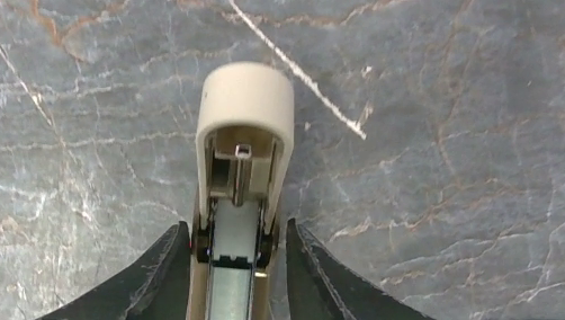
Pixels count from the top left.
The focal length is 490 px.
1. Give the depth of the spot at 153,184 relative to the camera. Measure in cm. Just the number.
17.0
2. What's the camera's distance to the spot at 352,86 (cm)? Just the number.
17.7
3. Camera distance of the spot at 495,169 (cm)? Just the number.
18.2
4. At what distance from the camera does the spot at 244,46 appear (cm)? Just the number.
17.3
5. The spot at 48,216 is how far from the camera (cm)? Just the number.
16.6
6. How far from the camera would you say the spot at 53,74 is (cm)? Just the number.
16.6
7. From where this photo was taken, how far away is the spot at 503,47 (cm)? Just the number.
18.2
